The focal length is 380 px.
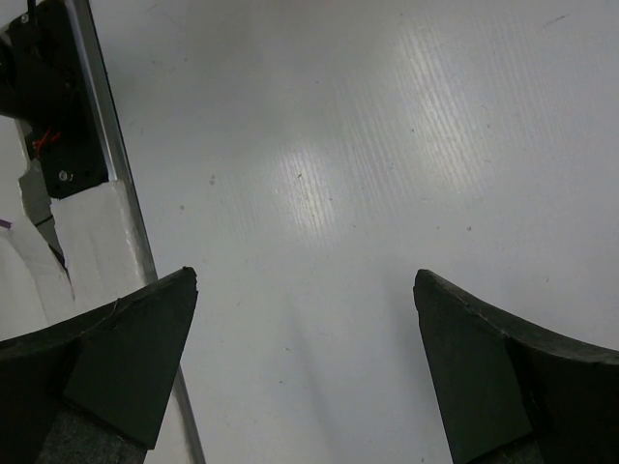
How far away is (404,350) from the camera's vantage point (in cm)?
29.8

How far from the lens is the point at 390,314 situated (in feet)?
0.989

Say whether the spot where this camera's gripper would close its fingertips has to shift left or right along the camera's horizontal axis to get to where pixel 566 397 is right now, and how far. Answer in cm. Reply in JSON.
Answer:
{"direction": "right", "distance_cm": 4.3}

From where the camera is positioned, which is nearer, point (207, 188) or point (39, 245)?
point (207, 188)

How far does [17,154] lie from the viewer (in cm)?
42.6

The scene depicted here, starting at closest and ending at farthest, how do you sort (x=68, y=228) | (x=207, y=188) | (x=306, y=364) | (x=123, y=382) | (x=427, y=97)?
(x=123, y=382), (x=427, y=97), (x=306, y=364), (x=207, y=188), (x=68, y=228)

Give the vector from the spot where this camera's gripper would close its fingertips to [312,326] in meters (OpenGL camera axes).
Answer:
(0.002, -0.062, -0.170)

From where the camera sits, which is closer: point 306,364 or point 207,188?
point 306,364

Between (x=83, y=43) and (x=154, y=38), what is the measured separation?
8.0cm

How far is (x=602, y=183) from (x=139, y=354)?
301 mm

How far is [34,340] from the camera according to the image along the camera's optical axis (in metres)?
0.079

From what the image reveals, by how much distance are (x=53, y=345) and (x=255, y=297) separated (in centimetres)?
26.1

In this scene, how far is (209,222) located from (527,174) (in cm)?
26.4

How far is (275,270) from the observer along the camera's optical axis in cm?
32.9

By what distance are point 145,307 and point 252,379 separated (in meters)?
0.252

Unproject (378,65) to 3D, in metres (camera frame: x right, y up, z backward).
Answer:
(0.049, 0.133, -0.305)

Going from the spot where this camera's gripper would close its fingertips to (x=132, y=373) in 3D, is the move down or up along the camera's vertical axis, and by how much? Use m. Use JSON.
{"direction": "down", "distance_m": 0.020}

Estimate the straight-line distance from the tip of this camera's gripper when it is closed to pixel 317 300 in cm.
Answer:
17.4

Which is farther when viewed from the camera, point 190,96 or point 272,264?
point 190,96

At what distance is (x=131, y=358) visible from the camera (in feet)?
0.324

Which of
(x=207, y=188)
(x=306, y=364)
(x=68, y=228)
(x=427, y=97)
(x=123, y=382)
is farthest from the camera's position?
(x=68, y=228)

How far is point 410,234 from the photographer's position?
0.976 feet

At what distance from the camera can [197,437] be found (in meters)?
0.349

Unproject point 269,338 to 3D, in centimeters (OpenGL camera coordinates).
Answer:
(-4.2, -9.5, -33.0)

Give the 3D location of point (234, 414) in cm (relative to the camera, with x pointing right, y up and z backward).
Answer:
(-7.4, -16.5, -33.9)

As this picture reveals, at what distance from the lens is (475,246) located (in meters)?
0.284

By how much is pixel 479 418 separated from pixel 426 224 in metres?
0.216
